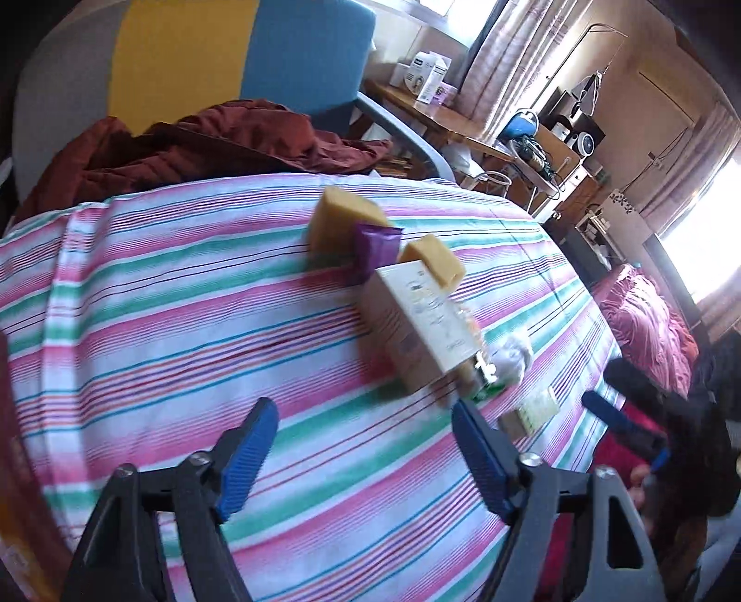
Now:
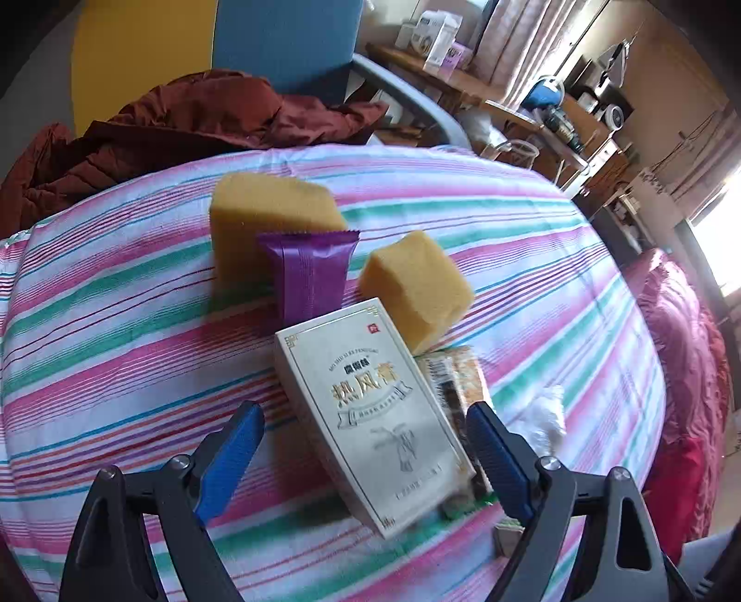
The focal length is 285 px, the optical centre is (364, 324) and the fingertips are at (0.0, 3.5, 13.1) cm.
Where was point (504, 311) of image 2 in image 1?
[483, 289]
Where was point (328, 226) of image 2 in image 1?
[385, 224]
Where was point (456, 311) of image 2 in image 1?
[457, 278]
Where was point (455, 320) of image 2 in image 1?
[455, 286]
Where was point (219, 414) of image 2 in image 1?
[321, 328]
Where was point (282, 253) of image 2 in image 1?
[367, 234]
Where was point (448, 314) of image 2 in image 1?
[452, 278]
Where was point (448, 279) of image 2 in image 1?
[452, 261]
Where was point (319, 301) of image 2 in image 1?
[385, 263]
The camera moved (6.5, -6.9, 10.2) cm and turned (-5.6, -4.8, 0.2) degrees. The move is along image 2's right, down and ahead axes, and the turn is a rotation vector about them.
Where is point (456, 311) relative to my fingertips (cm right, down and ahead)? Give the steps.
In image 1: (457, 278)
Lens distortion: small
With the camera's turn undone = (457, 278) rotated by (5.6, 4.8, -0.2) degrees = (486, 246)
Shift in y = 246 - 311 = -65 px
Pixels from centre = 246 - 324 = -78 px
Depth = (focal length × move down - pixels from centre × move ahead) / shift = (285 × (-6.9) - (-78) × 10.2) / (-65) = (-1966.5 - (-795.6)) / (-65) = -1170.9 / (-65) = 18.0 cm
Right of the camera ≈ 6.1 cm
Down from the camera ≈ -0.8 cm
Offset = (right, down, depth) - fingertips = (6.1, -0.8, 18.0) - (0.0, 3.5, 13.1) = (6.1, -4.3, 4.9) cm
If I closed now, would that point be between the fingertips? no
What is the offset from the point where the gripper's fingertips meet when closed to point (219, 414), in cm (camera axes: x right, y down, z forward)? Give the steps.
In image 1: (321, 328)
Lens distortion: too large to triangulate
Estimated depth ≈ 13.6 cm
Right of the camera ≈ -7.9 cm
Down from the camera ≈ 4.9 cm
Offset = (right, down, depth) - fingertips = (-7.9, 4.9, 13.6) - (0.0, 3.5, 13.1) = (-7.9, 1.4, 0.5) cm
If I closed now, would that point be between the fingertips? no
